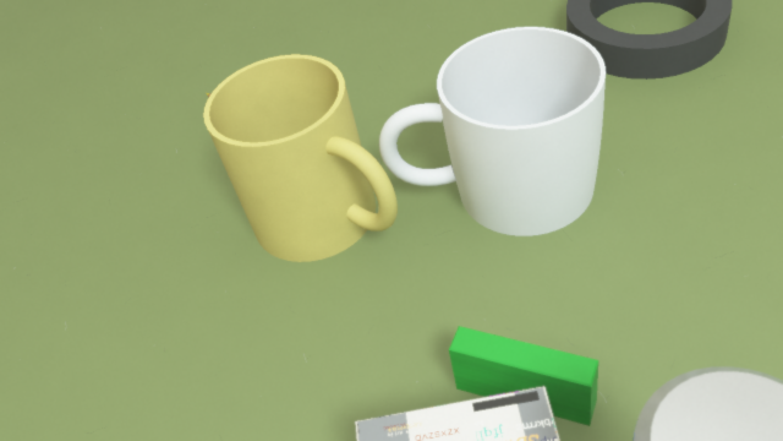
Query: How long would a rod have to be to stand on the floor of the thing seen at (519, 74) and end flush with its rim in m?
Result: about 0.075 m
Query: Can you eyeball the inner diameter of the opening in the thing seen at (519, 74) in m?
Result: about 0.081 m
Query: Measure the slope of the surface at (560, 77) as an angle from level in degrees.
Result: about 89 degrees
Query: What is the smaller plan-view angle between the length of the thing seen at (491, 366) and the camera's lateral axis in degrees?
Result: about 23 degrees
